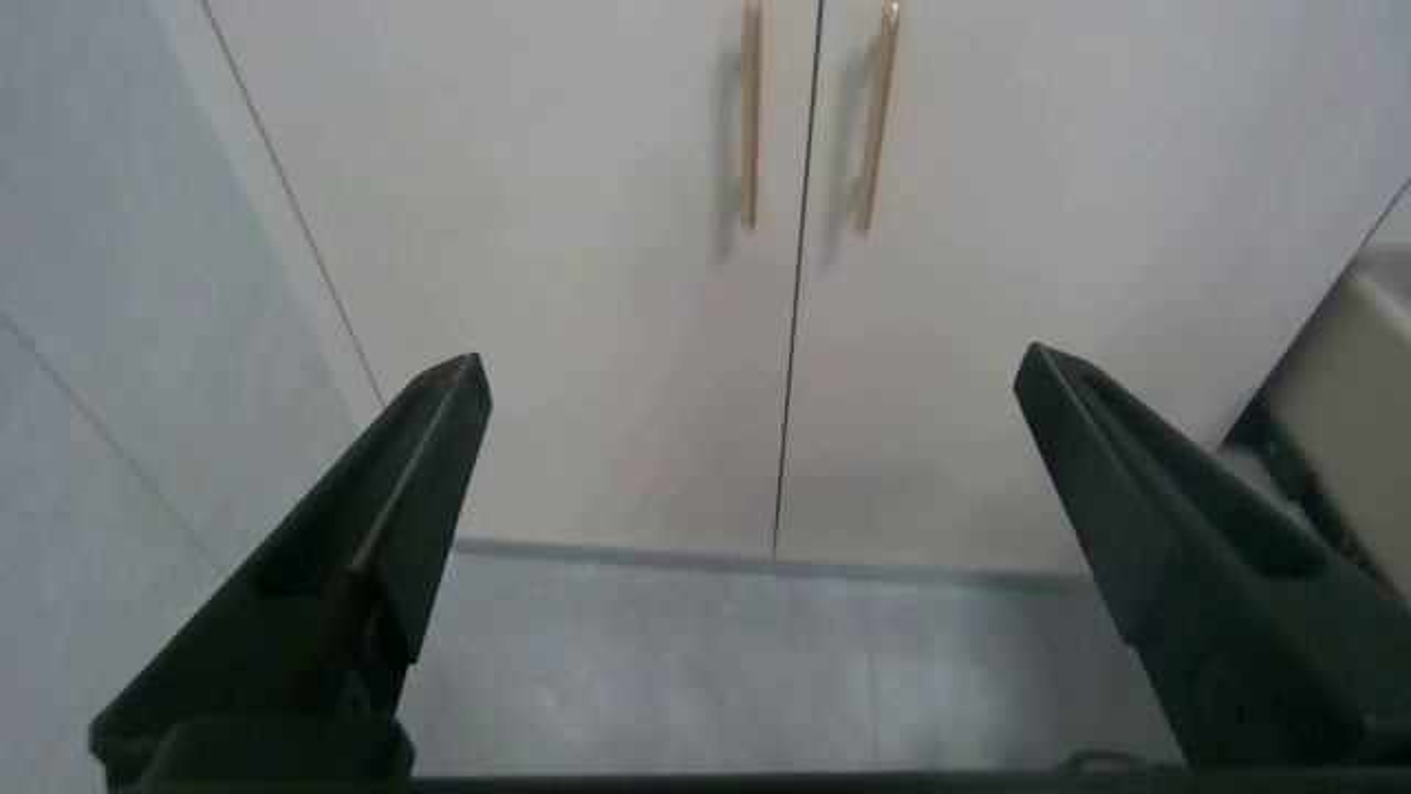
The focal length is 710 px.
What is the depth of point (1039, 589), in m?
0.886
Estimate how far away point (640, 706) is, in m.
0.807
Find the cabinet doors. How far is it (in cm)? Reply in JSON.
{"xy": [993, 287], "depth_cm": 53.5}
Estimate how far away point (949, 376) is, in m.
0.602
